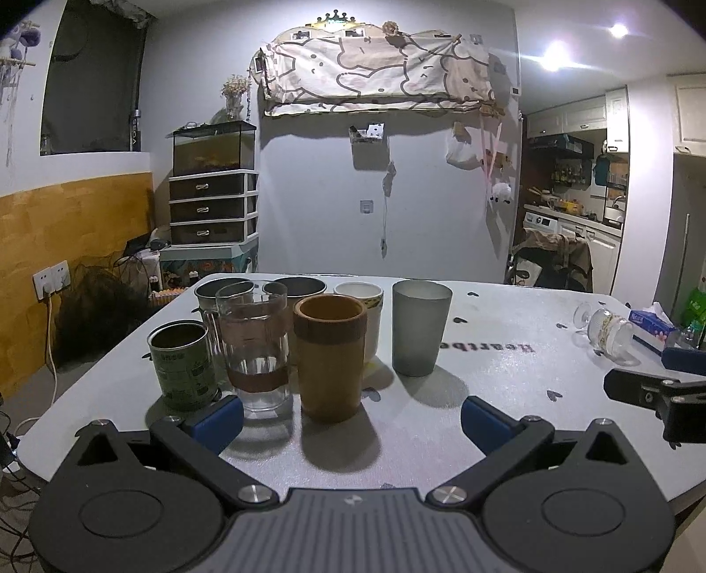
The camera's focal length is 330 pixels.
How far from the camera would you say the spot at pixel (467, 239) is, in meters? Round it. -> The depth is 1.32m.
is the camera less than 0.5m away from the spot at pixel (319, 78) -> No
